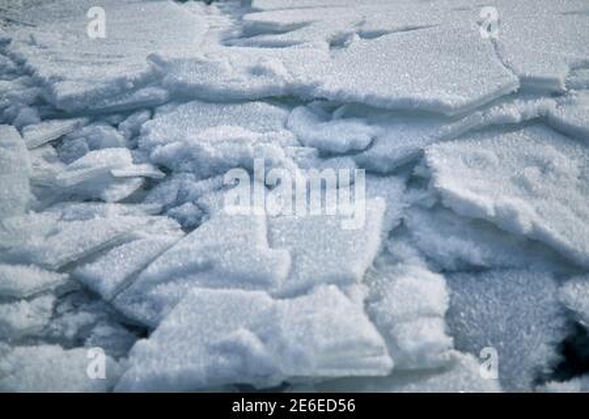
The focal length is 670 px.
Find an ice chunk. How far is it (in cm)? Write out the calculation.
Position in the image: (255, 342)
Endpoints: (132, 352), (376, 331)
Span in pixels = sqrt((376 - 132)^2 + (352 - 331)^2) = 245 px
Real span: about 40.0 cm
Depth = focal length * real span / span in pixels = 670 * 40.0 / 245 = 109.4 cm
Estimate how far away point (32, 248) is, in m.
1.295
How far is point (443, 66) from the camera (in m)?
1.605
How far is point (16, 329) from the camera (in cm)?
118.2
